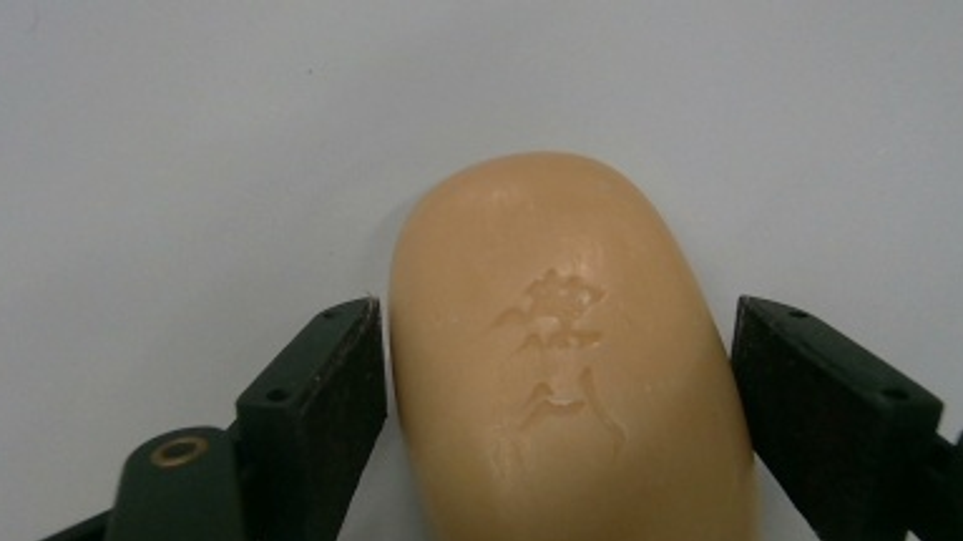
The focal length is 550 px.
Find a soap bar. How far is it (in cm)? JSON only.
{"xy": [572, 421], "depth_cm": 7.5}
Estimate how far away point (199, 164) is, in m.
0.13
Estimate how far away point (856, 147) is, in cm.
12.8
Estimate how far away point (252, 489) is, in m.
0.07
